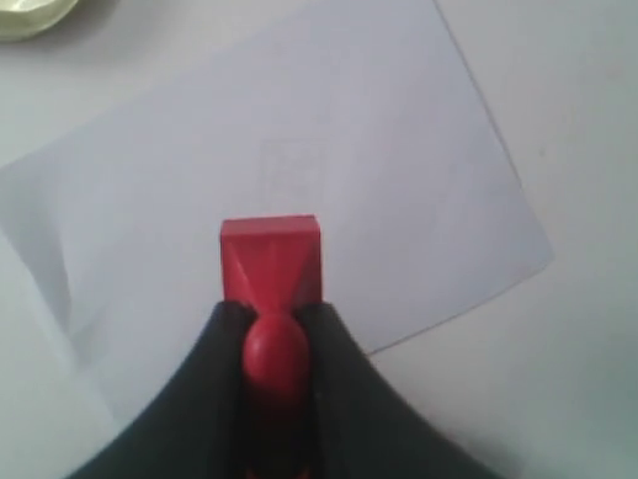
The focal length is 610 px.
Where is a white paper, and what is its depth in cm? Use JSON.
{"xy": [346, 116], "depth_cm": 19.1}
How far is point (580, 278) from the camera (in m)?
0.192
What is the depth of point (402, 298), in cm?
19.4
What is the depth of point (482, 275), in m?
0.193
